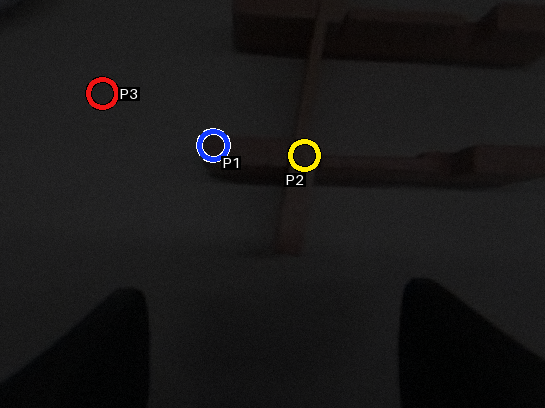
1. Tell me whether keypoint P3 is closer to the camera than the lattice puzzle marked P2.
no
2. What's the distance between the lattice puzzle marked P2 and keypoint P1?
0.020 m
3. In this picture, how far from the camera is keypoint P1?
0.136 m
